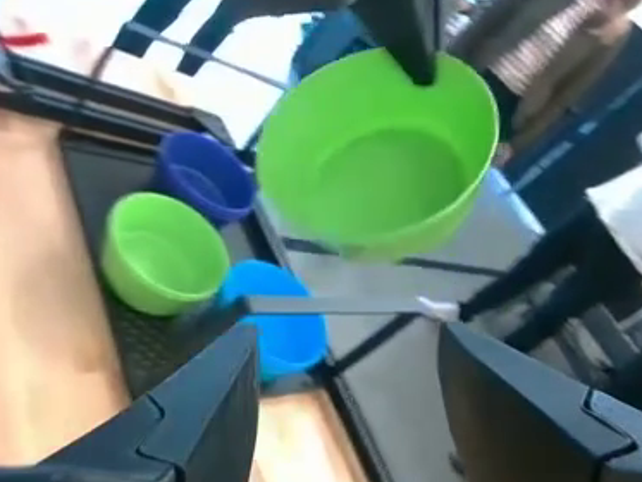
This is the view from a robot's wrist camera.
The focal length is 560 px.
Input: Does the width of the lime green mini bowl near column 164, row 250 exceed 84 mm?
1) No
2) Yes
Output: 2
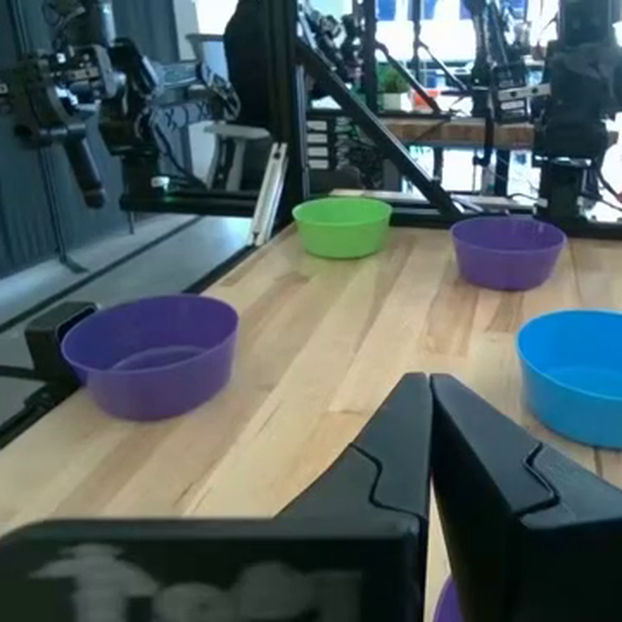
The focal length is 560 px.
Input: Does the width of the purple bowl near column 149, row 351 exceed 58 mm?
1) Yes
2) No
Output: 1
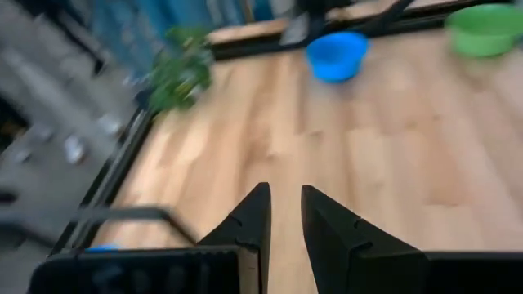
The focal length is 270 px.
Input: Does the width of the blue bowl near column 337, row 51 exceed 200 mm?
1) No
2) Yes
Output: 1
